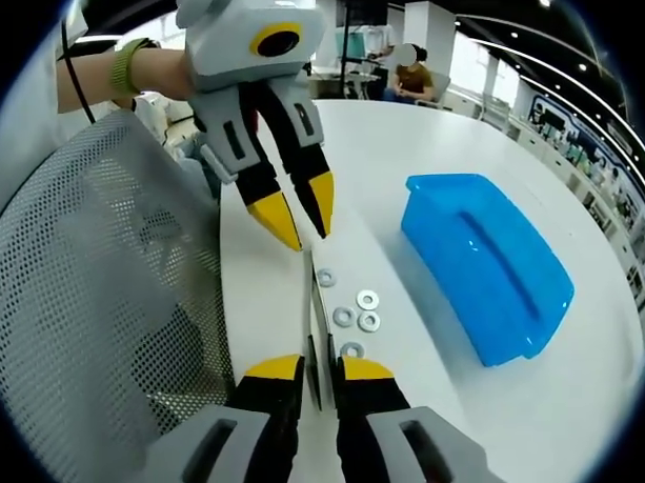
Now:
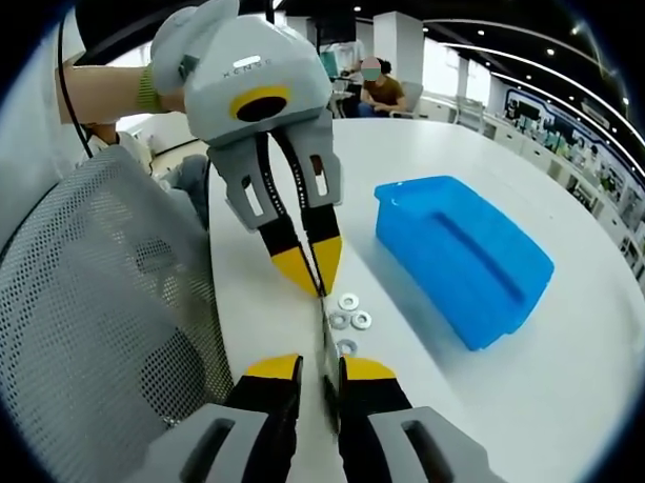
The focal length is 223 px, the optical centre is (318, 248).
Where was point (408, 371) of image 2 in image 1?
[421, 383]
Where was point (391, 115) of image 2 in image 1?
[417, 103]
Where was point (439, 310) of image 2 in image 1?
[459, 319]
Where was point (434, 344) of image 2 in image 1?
[450, 355]
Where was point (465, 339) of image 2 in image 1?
[481, 353]
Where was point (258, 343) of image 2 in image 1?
[264, 337]
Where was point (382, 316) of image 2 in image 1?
[396, 318]
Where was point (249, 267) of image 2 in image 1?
[261, 249]
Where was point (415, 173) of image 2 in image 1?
[442, 165]
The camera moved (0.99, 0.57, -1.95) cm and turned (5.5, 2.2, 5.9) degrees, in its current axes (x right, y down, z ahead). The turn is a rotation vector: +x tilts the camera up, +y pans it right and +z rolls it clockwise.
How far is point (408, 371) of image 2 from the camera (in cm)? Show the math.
In image 1: (421, 383)
Lens distortion: too large to triangulate
Depth ≈ 12.8 cm
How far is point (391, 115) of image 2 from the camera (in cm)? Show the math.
In image 1: (417, 103)
Lens distortion: too large to triangulate
Depth ≈ 175.6 cm
